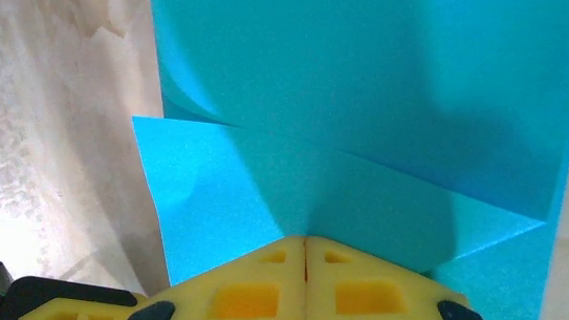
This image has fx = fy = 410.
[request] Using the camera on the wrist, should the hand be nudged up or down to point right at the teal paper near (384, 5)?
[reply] Up.
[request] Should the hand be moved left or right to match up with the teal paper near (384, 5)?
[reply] Right.
